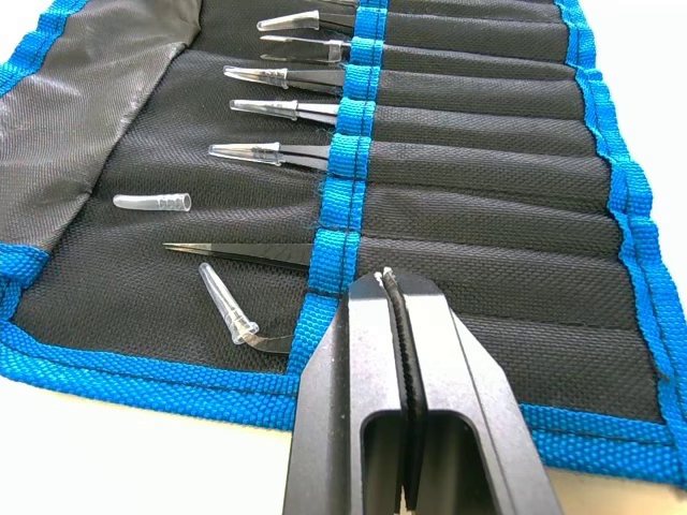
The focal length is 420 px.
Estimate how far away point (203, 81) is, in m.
0.163
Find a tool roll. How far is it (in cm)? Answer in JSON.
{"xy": [483, 176], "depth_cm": 13.1}
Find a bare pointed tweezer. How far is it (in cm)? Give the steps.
Position in the image: (294, 109)
Opposite edges: (229, 105), (338, 114)
Span in the image = sqrt((338 - 229)^2 + (114 - 105)^2) = 109 px
True span ≈ 4.1 cm
Distance = focal length * true span / span in the image = 420 * 4.1 / 109 = 15.8 cm
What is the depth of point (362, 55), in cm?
16.1
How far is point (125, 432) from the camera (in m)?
0.095
